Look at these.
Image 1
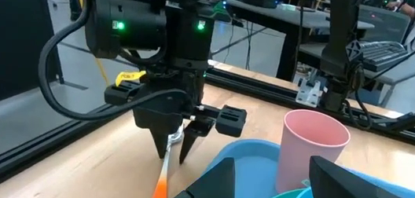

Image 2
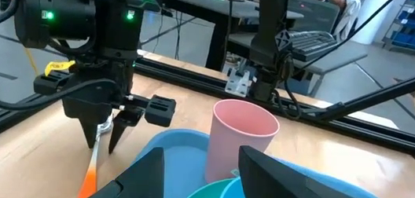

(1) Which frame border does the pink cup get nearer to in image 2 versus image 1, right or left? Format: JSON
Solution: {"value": "left"}
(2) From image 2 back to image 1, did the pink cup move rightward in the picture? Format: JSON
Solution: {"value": "yes"}
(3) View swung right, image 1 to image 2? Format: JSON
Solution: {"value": "yes"}
